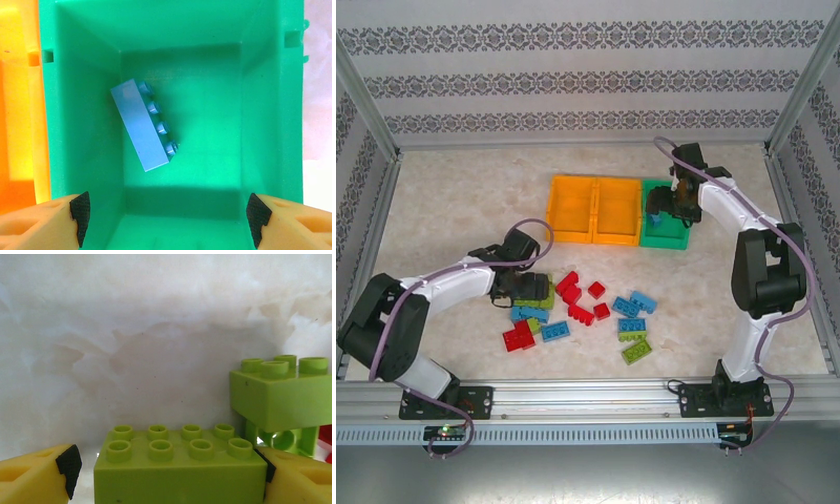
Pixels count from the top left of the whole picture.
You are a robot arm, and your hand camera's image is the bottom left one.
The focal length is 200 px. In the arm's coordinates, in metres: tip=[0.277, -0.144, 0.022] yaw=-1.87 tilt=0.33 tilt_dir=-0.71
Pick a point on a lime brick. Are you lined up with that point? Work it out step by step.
Lime brick: pixel (179, 469)
Going straight down, the gripper lands at: (164, 455)
Error right in the image ≈ 0.003 m
Error up in the image ≈ 0.007 m (as if seen from straight overhead; perspective puts the point's pixel below the landing spot)
Image right, in the arm's axes = (cos(yaw), sin(yaw)) = (cos(-1.87), sin(-1.87)) = (-0.295, -0.956)
Image up, in the arm's axes = (-sin(yaw), cos(yaw)) = (0.956, -0.295)
Move = error right × image right + error up × image up = 0.003 × (-0.295, -0.956) + 0.007 × (0.956, -0.295) = (0.006, -0.005) m
Target = tip + move = (0.277, -0.144) + (0.006, -0.005) = (0.283, -0.149) m
Distance to move = √(0.006² + (-0.005)²) = 0.008 m
Lined up (within 0.02 m)? 0.008 < 0.02, so yes
